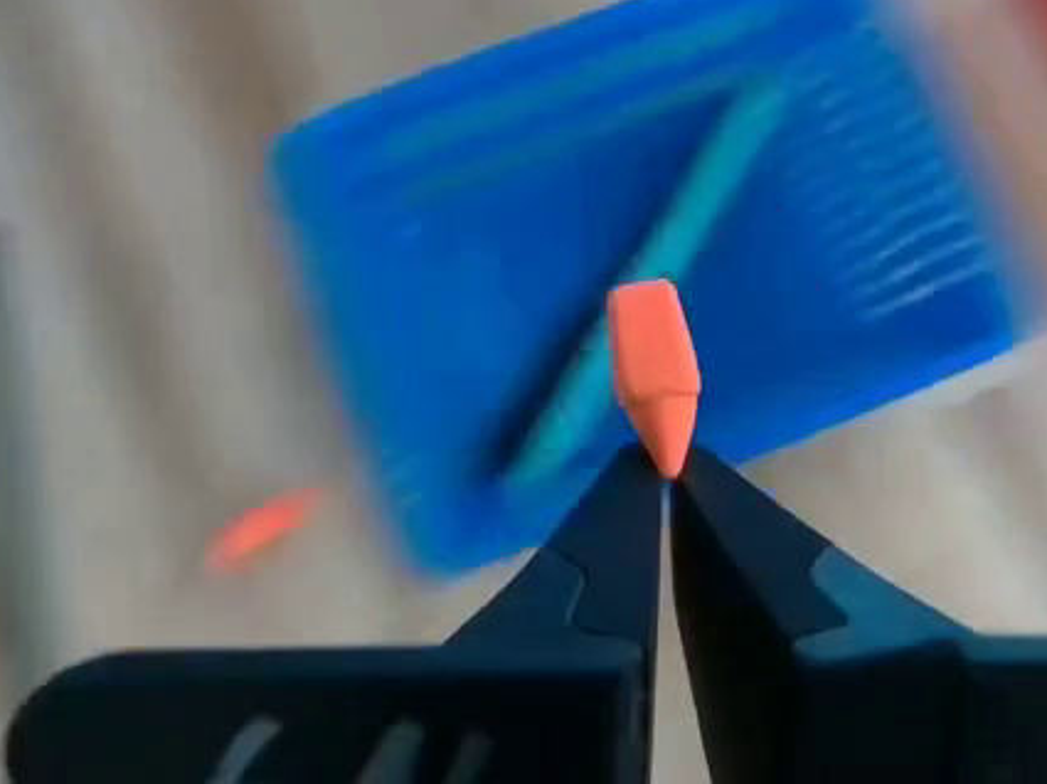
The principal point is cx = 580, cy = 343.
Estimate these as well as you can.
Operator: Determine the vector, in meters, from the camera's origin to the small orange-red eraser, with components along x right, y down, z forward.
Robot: (0.008, 0.004, 0.102)
